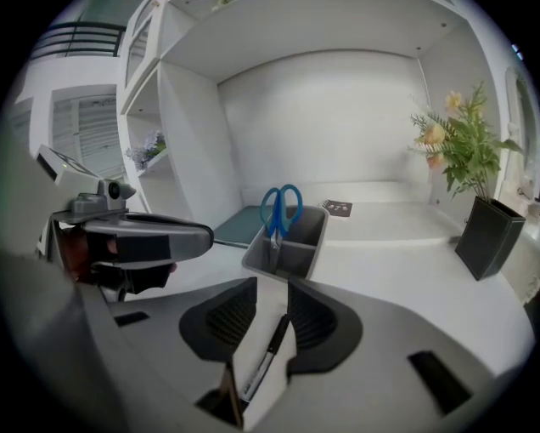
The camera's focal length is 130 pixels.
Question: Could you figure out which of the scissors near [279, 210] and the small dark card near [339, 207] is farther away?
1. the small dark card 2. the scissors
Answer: 1. the small dark card

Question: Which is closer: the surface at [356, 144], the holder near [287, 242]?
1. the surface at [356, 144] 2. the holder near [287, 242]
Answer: 2. the holder near [287, 242]

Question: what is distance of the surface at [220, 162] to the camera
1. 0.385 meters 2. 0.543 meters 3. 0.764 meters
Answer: 1. 0.385 meters

